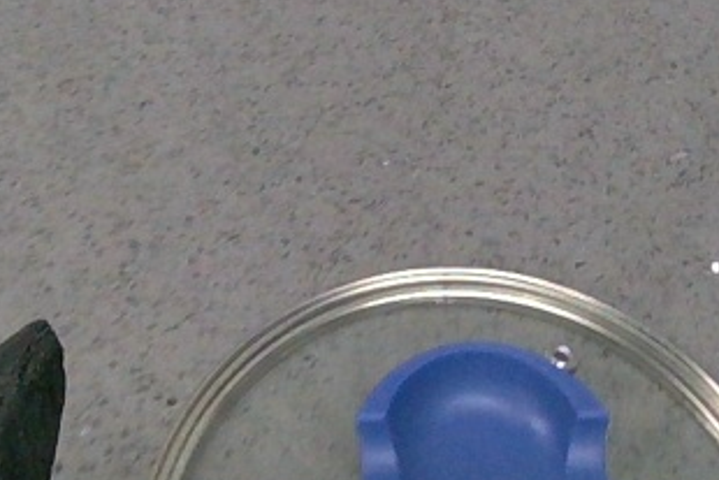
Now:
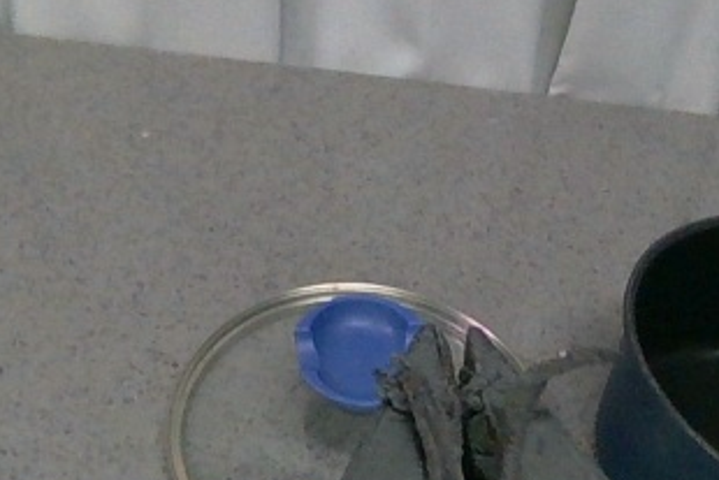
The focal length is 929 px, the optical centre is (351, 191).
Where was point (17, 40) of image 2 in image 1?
out of view
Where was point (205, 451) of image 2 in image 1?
out of view
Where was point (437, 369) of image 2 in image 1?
on the gripper
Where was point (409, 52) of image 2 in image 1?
out of view
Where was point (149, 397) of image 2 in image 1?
[120, 466]
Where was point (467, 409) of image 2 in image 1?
on the gripper
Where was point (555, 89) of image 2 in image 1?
out of view
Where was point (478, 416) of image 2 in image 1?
on the gripper
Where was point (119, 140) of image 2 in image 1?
out of view
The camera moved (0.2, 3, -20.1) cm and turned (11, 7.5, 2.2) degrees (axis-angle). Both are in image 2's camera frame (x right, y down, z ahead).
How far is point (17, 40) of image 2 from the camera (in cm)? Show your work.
In image 1: out of view, so can't triangulate
Estimated depth: about 68.5 cm
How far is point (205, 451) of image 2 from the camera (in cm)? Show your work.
In image 1: out of view, so can't triangulate
Estimated depth: about 40.0 cm
